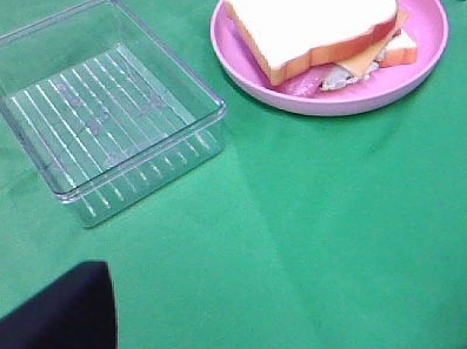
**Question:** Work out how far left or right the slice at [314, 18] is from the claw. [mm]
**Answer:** Best guess: 20 mm right.

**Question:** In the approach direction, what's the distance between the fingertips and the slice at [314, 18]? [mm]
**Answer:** The slice at [314, 18]: 396 mm.

